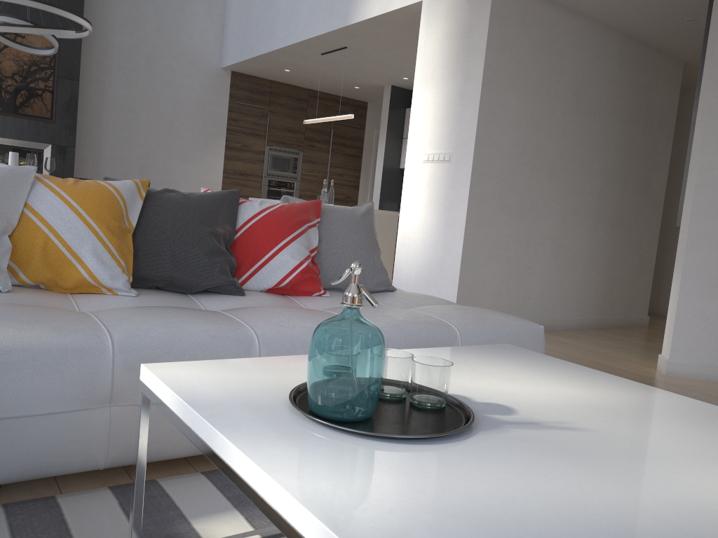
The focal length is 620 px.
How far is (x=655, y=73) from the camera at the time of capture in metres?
5.50

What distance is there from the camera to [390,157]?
825cm

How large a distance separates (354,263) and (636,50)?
17.1ft

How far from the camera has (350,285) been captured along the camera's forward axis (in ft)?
3.41

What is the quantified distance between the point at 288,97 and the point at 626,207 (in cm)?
504

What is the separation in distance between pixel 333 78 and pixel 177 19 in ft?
6.76

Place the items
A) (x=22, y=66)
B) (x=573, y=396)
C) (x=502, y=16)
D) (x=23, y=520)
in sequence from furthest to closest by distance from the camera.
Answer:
(x=22, y=66) > (x=502, y=16) > (x=23, y=520) > (x=573, y=396)

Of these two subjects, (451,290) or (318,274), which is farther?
(451,290)

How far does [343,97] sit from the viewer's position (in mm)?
9281

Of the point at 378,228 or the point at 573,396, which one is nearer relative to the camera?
the point at 573,396

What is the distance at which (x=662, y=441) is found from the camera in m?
1.09

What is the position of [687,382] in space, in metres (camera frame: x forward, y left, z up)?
(3.68, -1.94, -0.67)

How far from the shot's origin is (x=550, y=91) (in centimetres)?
475

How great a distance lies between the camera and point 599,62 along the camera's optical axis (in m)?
5.04

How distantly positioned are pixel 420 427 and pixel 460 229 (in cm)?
352

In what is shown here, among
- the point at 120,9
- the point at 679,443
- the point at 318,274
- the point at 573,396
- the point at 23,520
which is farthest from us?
the point at 120,9

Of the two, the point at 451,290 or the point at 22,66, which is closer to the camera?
the point at 451,290

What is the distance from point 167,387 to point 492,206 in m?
3.74

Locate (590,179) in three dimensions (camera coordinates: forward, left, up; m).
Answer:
(5.16, -1.92, 0.74)

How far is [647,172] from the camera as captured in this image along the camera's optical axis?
18.5 ft

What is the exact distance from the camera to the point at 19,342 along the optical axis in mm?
1481

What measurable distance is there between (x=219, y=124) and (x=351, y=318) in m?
7.71

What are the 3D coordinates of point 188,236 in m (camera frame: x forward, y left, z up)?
(2.30, 0.63, 0.12)
